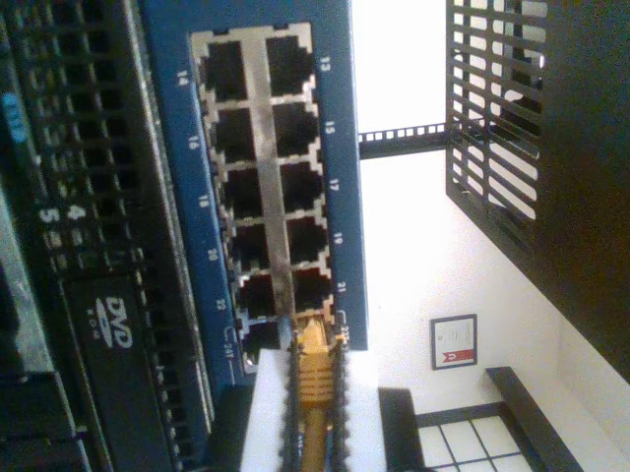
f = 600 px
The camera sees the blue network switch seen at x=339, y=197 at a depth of 146mm.
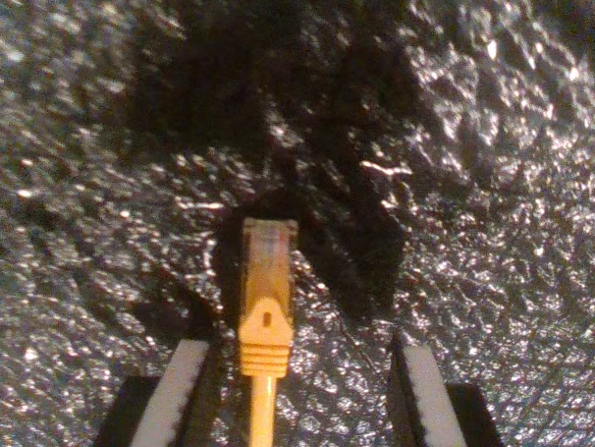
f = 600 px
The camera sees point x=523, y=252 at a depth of 149mm.
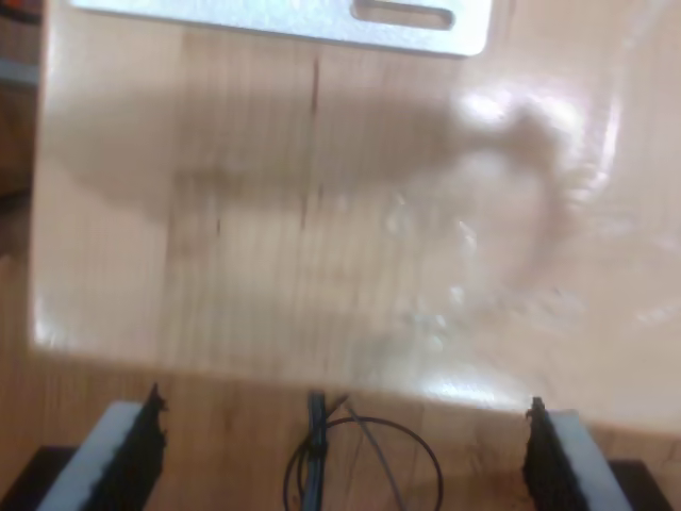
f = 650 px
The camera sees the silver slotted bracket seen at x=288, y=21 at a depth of 191mm.
